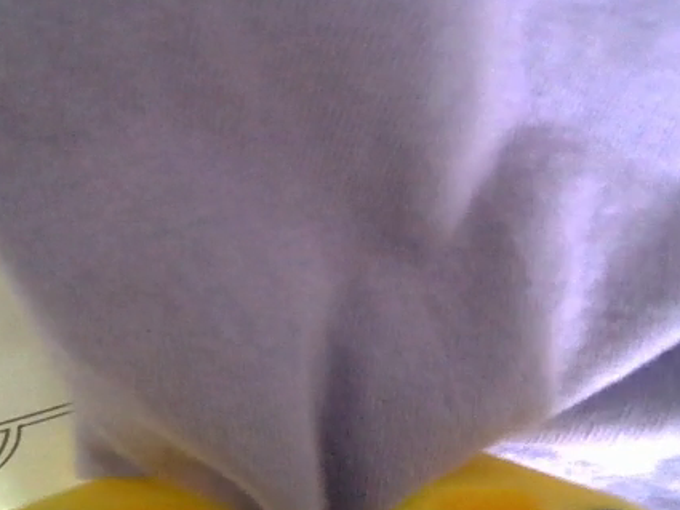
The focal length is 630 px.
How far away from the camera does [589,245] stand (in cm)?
7.7

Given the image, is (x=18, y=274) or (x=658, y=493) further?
(x=658, y=493)

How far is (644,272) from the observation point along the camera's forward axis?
0.082 metres

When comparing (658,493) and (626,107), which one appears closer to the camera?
(626,107)

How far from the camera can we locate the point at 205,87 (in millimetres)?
57

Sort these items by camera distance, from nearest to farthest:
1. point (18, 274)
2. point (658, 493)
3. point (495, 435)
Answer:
point (18, 274), point (495, 435), point (658, 493)

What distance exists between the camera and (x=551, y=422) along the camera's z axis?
0.090 m

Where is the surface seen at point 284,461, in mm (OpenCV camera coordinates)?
(-6, 22, 68)

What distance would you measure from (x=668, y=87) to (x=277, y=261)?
0.048 metres

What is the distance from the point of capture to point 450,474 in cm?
7.5

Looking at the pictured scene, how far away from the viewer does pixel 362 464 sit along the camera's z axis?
74 millimetres

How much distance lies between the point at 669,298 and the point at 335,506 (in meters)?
0.051

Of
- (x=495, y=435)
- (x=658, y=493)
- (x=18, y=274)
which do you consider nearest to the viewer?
(x=18, y=274)

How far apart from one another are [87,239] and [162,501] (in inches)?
1.26

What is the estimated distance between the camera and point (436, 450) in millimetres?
75

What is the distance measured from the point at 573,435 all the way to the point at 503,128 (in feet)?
0.163

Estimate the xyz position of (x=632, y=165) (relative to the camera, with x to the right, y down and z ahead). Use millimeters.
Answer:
(35, -11, 75)

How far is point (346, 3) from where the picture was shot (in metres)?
0.056

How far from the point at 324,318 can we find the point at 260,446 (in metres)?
0.015

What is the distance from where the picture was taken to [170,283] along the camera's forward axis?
6.1cm

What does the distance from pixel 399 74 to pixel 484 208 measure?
0.063 ft

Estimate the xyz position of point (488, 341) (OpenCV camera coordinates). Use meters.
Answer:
(0.017, 0.010, 0.074)

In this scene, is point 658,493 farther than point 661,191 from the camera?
Yes
